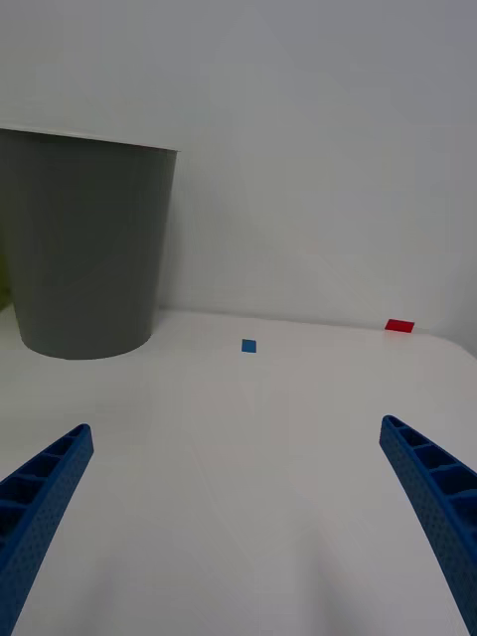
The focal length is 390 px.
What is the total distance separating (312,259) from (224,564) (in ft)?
1.454

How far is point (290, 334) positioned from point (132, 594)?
1.338 ft

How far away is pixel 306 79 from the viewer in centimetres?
48.6

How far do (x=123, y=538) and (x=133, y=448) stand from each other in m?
0.082

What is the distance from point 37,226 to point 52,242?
0.020 metres

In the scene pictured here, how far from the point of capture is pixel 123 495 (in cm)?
26.7

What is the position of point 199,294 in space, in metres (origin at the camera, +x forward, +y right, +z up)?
(0.605, -0.054, 0.041)

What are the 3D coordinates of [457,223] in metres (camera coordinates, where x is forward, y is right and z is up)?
(0.562, 0.324, 0.142)

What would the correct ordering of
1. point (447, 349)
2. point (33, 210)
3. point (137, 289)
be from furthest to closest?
1. point (447, 349)
2. point (137, 289)
3. point (33, 210)

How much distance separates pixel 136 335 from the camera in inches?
18.32

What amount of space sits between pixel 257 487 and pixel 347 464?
0.083 meters

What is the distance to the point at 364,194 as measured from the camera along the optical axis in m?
0.544

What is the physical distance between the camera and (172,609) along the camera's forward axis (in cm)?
20.2

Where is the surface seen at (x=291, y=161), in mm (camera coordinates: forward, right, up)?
(526, 77, 216)

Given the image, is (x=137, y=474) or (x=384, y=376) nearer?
(x=137, y=474)

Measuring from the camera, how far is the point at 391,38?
1.534ft

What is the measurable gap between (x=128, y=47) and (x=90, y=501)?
1.656ft

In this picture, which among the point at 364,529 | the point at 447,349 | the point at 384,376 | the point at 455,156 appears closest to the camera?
the point at 364,529

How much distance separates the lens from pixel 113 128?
0.509m

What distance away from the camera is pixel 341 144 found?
0.516 metres

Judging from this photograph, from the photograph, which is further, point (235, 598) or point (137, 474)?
point (137, 474)

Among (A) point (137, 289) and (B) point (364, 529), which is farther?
(A) point (137, 289)

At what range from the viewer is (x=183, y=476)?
290mm
